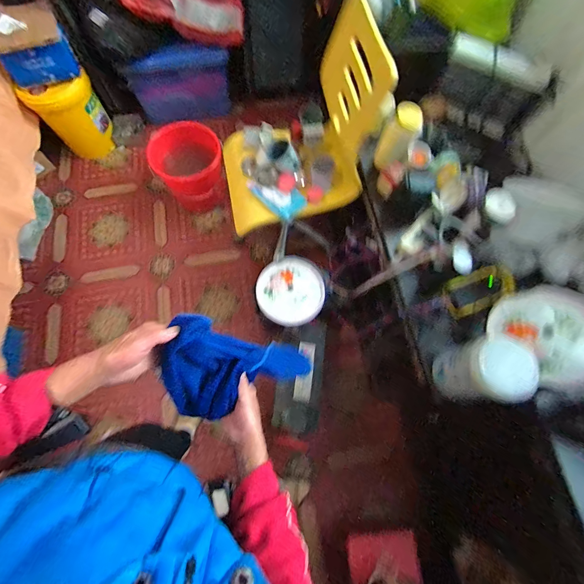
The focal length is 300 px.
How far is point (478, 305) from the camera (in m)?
0.86
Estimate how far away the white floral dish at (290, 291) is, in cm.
108.5
